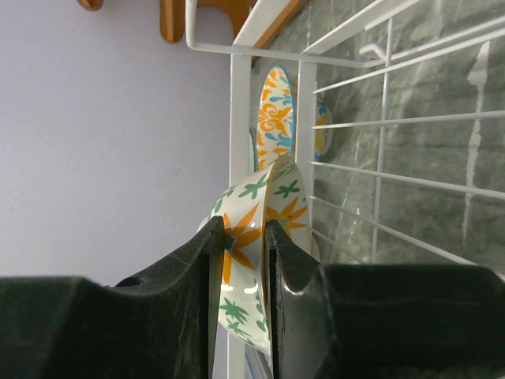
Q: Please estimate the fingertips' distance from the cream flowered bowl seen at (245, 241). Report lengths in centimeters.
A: Something like 1.1 centimeters.
